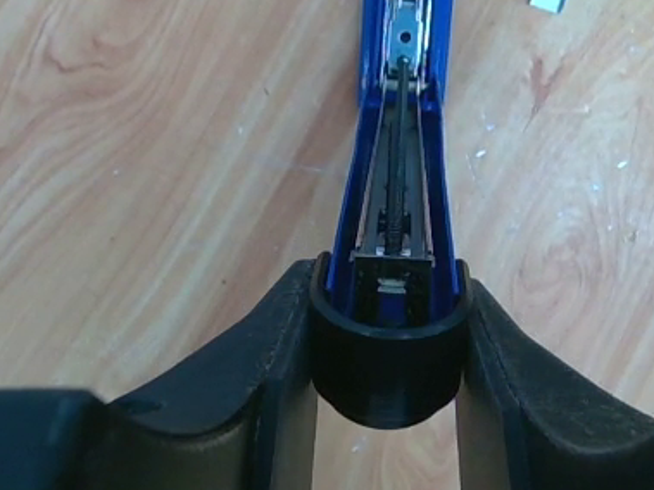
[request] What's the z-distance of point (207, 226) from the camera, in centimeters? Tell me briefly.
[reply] The distance between the lens and point (207, 226) is 25.9 cm.
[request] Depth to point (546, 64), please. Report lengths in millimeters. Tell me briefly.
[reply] The camera is separated from point (546, 64) by 252 mm.
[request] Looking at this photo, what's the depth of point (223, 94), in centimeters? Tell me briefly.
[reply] The depth of point (223, 94) is 26.1 cm.
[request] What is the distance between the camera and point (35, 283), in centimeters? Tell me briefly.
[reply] The camera sees point (35, 283) at a depth of 26.3 cm.
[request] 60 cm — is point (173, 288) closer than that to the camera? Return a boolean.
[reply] True
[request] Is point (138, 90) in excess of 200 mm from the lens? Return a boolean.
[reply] True
